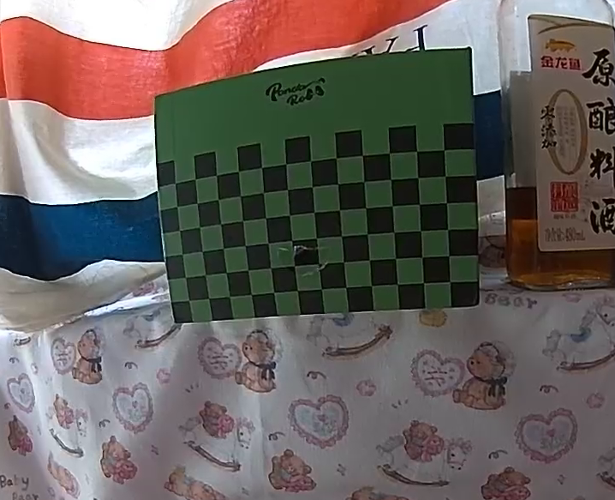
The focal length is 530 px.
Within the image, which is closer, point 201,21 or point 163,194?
point 163,194

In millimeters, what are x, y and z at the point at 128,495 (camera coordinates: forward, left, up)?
(336, 139, -162)

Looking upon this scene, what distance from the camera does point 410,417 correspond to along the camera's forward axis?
0.280m

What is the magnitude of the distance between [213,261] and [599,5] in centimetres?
26.7

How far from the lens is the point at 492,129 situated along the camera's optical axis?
34.9 cm

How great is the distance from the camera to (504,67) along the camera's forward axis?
291 mm

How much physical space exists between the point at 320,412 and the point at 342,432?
17mm

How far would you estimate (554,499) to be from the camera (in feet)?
0.862

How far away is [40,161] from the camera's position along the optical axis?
0.346m

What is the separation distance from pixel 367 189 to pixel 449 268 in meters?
0.057

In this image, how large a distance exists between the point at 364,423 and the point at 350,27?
28.9 cm

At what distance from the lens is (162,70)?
38.2 centimetres

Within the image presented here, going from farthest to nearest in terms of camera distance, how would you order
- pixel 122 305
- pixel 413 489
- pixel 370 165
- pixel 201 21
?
pixel 122 305
pixel 201 21
pixel 413 489
pixel 370 165

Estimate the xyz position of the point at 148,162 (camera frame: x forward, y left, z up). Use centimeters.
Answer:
(37.9, 12.0, 6.8)

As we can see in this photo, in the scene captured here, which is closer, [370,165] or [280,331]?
[370,165]

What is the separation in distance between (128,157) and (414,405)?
0.881 feet

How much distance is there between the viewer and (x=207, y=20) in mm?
347

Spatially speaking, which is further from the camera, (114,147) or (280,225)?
(114,147)

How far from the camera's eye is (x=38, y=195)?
358mm

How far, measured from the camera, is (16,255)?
0.374 metres

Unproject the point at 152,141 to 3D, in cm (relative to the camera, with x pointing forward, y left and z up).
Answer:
(37.3, 11.6, 8.3)

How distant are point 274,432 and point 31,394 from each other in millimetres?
217

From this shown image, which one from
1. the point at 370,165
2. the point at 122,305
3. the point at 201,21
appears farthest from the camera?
the point at 122,305
